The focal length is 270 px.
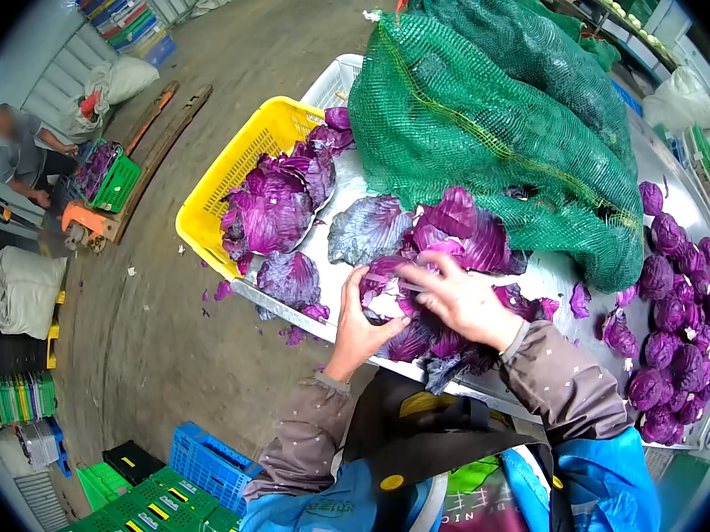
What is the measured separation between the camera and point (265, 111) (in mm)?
780

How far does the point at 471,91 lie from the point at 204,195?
2.768ft

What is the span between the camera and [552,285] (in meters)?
0.435

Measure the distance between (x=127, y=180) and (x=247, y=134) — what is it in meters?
1.188

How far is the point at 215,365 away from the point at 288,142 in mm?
1160

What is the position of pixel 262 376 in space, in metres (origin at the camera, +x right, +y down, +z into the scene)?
(-0.468, 0.554, 1.238)

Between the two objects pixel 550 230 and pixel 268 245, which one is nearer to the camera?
pixel 550 230

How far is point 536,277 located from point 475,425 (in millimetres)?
295

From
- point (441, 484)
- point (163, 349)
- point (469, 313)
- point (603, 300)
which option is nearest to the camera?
point (441, 484)

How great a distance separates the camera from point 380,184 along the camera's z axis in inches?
18.79

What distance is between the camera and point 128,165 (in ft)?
3.910

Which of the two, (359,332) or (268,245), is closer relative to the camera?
(359,332)

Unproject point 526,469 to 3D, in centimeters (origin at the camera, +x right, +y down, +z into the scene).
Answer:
(16.8, 19.8, 16.8)

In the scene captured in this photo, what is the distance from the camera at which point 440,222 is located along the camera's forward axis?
0.432 meters

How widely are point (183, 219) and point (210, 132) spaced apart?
1070 millimetres

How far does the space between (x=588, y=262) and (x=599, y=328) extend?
17.2 cm

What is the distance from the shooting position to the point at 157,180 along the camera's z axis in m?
1.397

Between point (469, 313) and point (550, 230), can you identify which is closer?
point (469, 313)

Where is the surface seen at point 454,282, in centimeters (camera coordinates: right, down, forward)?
(11.5, 1.9, 30.0)

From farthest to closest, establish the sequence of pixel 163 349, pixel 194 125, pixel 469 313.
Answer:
pixel 194 125 → pixel 163 349 → pixel 469 313

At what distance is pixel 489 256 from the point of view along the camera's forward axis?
0.413 metres

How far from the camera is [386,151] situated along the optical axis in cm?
39.9

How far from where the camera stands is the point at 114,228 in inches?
51.35
